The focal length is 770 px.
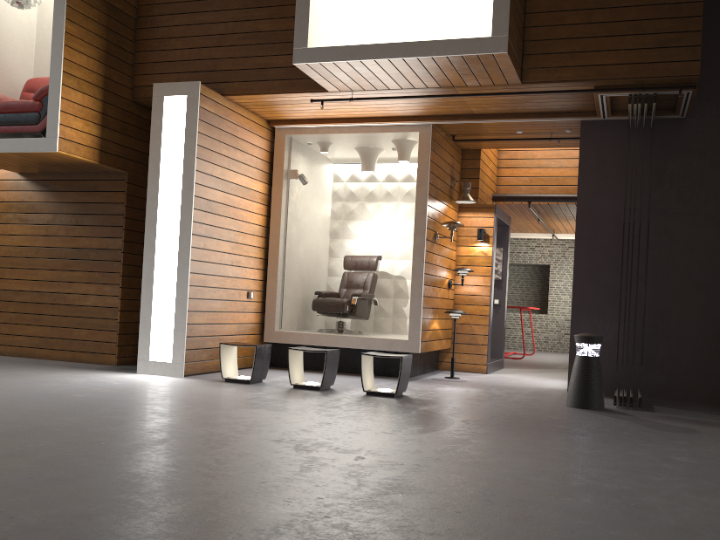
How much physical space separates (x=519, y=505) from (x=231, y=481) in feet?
4.29

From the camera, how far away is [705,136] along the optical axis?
8.24 m

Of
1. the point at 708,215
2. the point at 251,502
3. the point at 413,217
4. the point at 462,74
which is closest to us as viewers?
the point at 251,502

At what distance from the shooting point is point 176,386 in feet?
23.6

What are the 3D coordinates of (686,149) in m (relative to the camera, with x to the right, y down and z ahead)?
(3.50, -1.29, 8.29)

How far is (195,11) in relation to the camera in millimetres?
8771

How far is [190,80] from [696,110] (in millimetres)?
5529

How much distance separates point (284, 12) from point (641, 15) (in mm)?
3643

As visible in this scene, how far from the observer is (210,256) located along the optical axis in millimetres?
8446

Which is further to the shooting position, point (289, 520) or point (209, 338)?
point (209, 338)

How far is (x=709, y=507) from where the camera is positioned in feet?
11.5

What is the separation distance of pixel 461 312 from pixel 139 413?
16.1 feet

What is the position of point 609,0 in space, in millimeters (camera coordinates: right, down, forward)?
(2334, -2519, 7286)

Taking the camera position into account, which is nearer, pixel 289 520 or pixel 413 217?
pixel 289 520

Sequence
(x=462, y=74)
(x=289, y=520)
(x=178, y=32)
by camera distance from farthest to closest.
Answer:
(x=178, y=32) > (x=462, y=74) > (x=289, y=520)

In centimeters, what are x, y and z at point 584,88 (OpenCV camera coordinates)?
(218, -176, 754)

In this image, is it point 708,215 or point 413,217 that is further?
point 413,217

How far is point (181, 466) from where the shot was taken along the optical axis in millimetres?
3810

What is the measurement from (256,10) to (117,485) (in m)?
6.38

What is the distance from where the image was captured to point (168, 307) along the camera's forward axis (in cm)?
810

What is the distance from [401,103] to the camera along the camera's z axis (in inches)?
334

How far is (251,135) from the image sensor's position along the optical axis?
925 cm

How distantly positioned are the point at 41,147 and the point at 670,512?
686 centimetres
